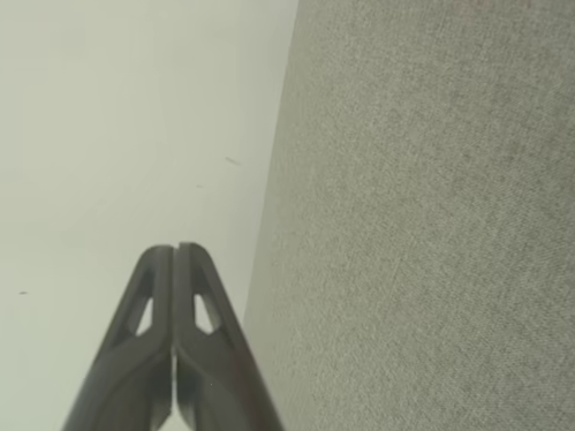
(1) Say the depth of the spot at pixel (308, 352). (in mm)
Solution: 363
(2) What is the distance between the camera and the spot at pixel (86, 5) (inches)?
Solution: 21.8
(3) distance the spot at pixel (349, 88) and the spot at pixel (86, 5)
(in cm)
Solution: 34.7
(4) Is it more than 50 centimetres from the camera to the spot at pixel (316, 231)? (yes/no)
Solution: no
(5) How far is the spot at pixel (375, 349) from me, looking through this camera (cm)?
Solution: 28.5
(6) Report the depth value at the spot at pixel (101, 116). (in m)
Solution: 0.597
